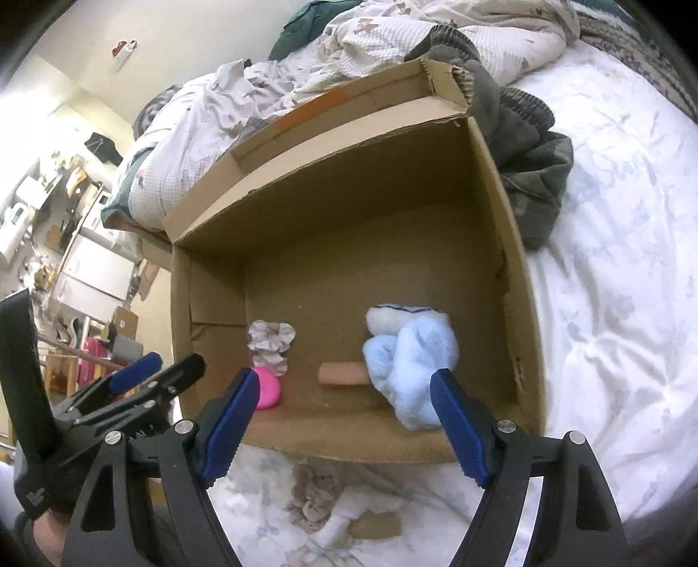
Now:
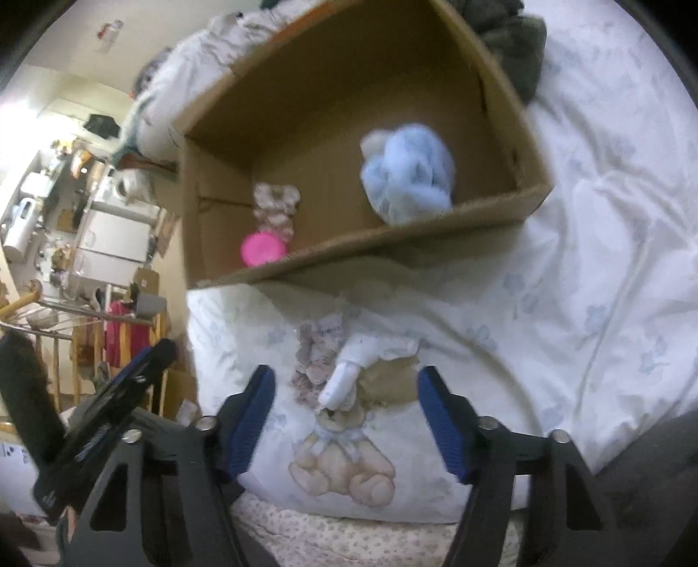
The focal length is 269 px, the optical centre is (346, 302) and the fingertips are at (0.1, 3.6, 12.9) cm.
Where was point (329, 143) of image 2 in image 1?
[331, 280]
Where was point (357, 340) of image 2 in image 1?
[350, 497]
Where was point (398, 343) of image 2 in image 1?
[387, 500]
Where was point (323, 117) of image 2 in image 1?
[326, 247]
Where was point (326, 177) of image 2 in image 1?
[325, 322]
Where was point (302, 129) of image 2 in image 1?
[303, 256]
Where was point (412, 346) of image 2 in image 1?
[398, 503]
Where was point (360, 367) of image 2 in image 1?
[351, 519]
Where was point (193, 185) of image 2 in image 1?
[185, 308]
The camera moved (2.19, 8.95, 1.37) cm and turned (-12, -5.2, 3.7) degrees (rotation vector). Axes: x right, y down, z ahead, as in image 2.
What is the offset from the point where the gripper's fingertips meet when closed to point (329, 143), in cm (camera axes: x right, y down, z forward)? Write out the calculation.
Same point in image 1: (331, 280)
Lens distortion: too large to triangulate
Estimated depth ≈ 24.1 cm
Right of the camera ≈ -1.8 cm
Down from the camera ≈ -16.4 cm
Offset = (right, down, depth) − fingertips = (-1.8, -16.4, 24.1) − (0.1, 3.6, 12.9) = (-1.9, -20.0, 11.2) cm
Would the fingertips close on that exact spot? no
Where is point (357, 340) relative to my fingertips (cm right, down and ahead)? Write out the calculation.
Same point in image 1: (350, 497)
Lens distortion: too large to triangulate
Estimated depth ≈ 18.8 cm
Right of the camera = (x − centre x) × depth ÷ focal length = (357 − 346) × 18.8 ÷ 269 = 0.8 cm
Down from the camera = (y − centre y) × depth ÷ focal length = (340 − 302) × 18.8 ÷ 269 = 2.7 cm
Offset = (right, down, depth) − fingertips = (0.8, 2.7, 18.8) − (0.1, 3.6, 12.9) = (0.7, -0.9, 5.9) cm
Would the fingertips close on that exact spot? no
